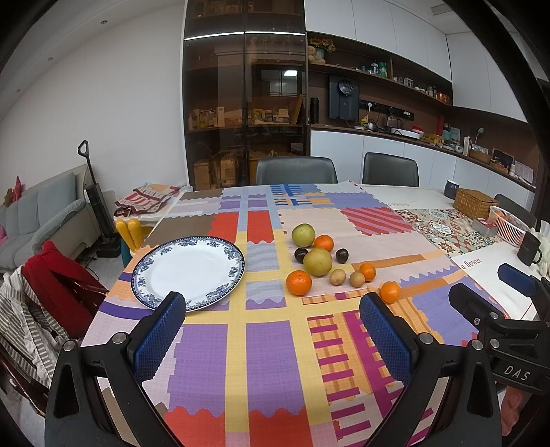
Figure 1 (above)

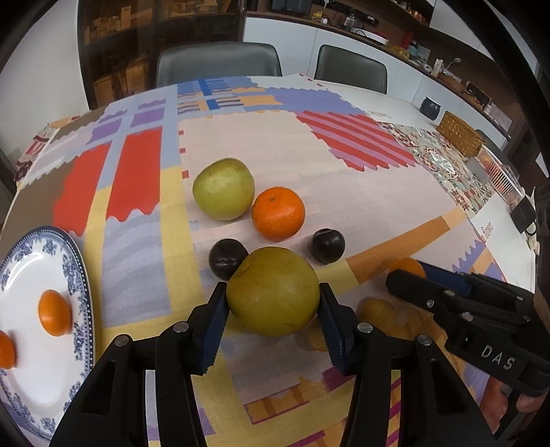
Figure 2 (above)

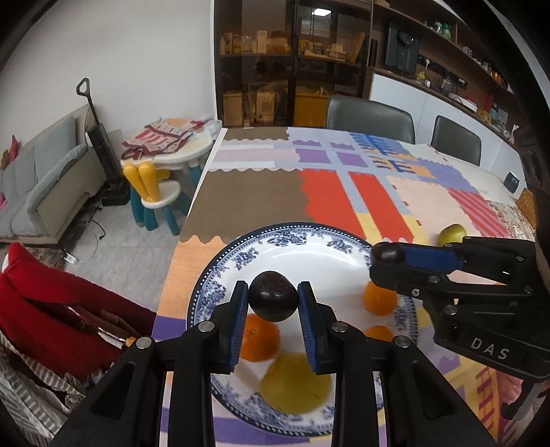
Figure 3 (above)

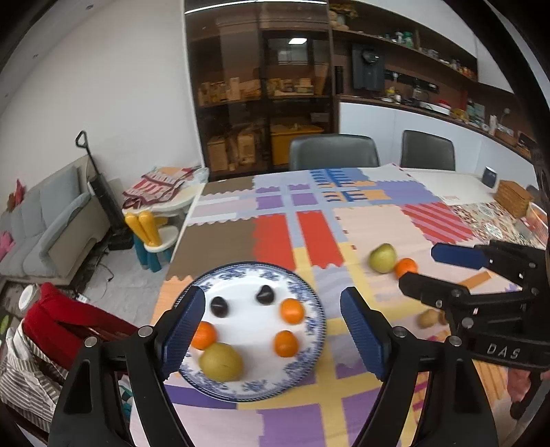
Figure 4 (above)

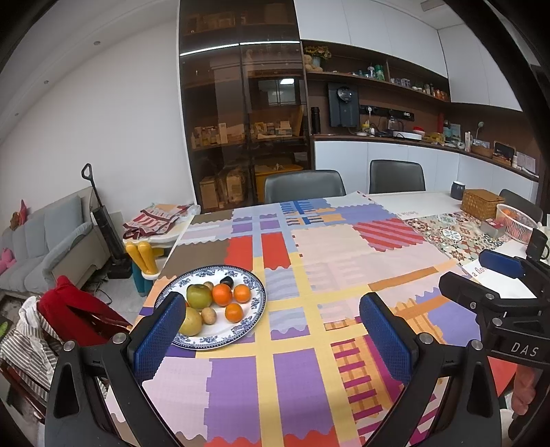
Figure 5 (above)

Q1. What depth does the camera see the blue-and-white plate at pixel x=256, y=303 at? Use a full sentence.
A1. The blue-and-white plate at pixel x=256, y=303 appears at a camera distance of 36.3 cm.

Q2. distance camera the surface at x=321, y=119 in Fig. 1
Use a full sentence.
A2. The surface at x=321, y=119 in Fig. 1 lies at roughly 156.7 cm from the camera.

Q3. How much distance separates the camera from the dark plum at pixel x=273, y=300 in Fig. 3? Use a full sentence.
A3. The z-distance from the camera to the dark plum at pixel x=273, y=300 in Fig. 3 is 10.8 cm.

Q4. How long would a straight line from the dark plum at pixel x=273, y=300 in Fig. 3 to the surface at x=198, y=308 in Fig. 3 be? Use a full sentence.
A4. A straight line from the dark plum at pixel x=273, y=300 in Fig. 3 to the surface at x=198, y=308 in Fig. 3 would be 9.9 cm long.

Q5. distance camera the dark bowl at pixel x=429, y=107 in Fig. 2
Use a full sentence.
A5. The depth of the dark bowl at pixel x=429, y=107 in Fig. 2 is 59.6 cm.

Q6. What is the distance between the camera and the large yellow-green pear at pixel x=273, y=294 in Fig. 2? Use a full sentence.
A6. The large yellow-green pear at pixel x=273, y=294 in Fig. 2 has a depth from the camera of 9.3 cm.

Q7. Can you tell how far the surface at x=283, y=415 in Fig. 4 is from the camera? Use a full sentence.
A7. The distance from the camera to the surface at x=283, y=415 in Fig. 4 comes out to 17.3 cm.

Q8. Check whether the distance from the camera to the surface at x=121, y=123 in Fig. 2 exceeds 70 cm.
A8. no

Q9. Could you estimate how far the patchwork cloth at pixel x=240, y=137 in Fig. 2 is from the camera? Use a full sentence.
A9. Measured from the camera, the patchwork cloth at pixel x=240, y=137 in Fig. 2 is 25.7 cm away.

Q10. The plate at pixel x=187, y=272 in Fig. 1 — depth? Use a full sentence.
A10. From the look of it, the plate at pixel x=187, y=272 in Fig. 1 is 36.8 cm from the camera.

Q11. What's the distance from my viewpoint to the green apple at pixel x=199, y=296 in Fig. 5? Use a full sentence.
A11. The distance from the camera to the green apple at pixel x=199, y=296 in Fig. 5 is 34.3 cm.

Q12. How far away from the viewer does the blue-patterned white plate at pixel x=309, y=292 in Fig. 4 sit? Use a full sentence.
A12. Measured from the camera, the blue-patterned white plate at pixel x=309, y=292 in Fig. 4 is 29.7 cm away.

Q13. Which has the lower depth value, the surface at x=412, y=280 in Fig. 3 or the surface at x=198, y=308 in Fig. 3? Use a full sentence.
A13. Between the surface at x=412, y=280 in Fig. 3 and the surface at x=198, y=308 in Fig. 3, the one closer to the camera is the surface at x=412, y=280 in Fig. 3.

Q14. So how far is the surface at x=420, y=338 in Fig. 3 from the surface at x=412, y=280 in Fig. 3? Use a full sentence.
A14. Between the surface at x=420, y=338 in Fig. 3 and the surface at x=412, y=280 in Fig. 3, the distance is 12.6 cm.

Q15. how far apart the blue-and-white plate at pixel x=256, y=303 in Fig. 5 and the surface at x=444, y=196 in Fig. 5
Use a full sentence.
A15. The 3D distance between the blue-and-white plate at pixel x=256, y=303 in Fig. 5 and the surface at x=444, y=196 in Fig. 5 comes to 112.8 cm.

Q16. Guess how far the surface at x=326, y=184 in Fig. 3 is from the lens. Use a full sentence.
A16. Along the camera's viewing axis, the surface at x=326, y=184 in Fig. 3 is 34.4 cm out.

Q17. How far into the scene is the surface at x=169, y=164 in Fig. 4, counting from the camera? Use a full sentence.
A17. The surface at x=169, y=164 in Fig. 4 lies at roughly 152.0 cm from the camera.

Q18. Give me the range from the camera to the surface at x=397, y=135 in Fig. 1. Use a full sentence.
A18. The range from the camera to the surface at x=397, y=135 in Fig. 1 is 130.0 cm.

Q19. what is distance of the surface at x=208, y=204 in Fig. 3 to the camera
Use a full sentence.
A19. Looking through the camera, the surface at x=208, y=204 in Fig. 3 is about 29.7 cm away.

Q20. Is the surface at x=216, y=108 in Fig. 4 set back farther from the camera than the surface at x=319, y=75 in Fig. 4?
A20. yes

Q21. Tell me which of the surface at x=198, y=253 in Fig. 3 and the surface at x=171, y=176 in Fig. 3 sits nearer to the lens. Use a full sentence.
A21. Of the surface at x=171, y=176 in Fig. 3 and the surface at x=198, y=253 in Fig. 3, the one nearer the lens is the surface at x=198, y=253 in Fig. 3.

